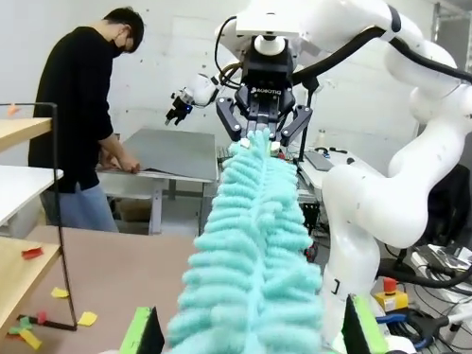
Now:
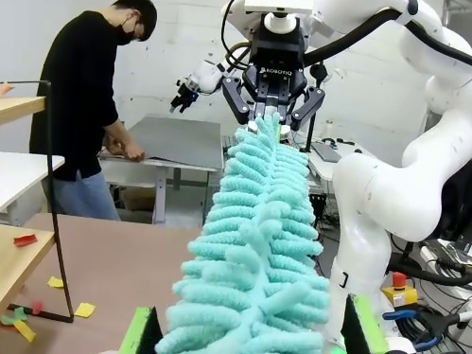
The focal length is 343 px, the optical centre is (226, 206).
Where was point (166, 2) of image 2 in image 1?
[159, 14]
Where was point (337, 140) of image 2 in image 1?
[329, 149]
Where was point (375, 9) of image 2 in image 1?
[360, 28]
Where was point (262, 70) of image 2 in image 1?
[253, 90]
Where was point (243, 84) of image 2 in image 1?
[235, 104]
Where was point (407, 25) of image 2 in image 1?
[391, 41]
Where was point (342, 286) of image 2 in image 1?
[334, 292]
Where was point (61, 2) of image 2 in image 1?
[55, 15]
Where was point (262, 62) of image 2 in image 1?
[253, 83]
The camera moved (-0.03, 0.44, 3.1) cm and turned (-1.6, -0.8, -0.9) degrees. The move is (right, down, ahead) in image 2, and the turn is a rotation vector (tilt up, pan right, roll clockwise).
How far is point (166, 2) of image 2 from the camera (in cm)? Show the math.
In image 1: (159, 14)
Lens distortion: too large to triangulate
Depth ≈ 283.3 cm
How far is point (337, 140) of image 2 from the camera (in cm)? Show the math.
In image 1: (329, 149)
Lens distortion: too large to triangulate
Depth ≈ 266.6 cm
